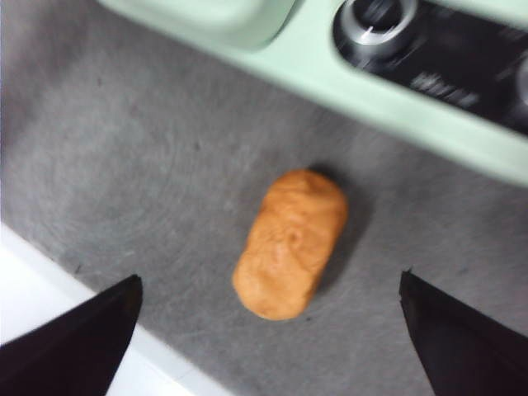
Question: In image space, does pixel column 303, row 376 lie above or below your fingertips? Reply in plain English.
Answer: Pixel column 303, row 376 appears below the fingertips in the photo.

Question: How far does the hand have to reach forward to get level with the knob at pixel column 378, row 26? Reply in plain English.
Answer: Ignoring sideways offset, the knob at pixel column 378, row 26 is ahead of the fingertips along the tool axis by 9.2 centimetres.

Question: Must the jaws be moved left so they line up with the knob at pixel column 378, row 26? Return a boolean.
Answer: False

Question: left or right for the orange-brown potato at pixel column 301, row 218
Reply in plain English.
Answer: With respect to the fingers, the orange-brown potato at pixel column 301, row 218 is located on the right.

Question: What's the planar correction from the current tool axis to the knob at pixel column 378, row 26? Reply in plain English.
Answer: Aligning the claw with the knob at pixel column 378, row 26 in the end effector's frame takes 5.1 centimetres to the right and 8.3 centimetres up.

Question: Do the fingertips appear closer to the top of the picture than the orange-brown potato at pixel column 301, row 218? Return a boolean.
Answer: False.

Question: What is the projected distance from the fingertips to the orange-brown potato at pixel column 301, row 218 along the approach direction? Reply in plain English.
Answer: In the pointing direction, the distance still to close between the jaws and the orange-brown potato at pixel column 301, row 218 is 8.6 centimetres.

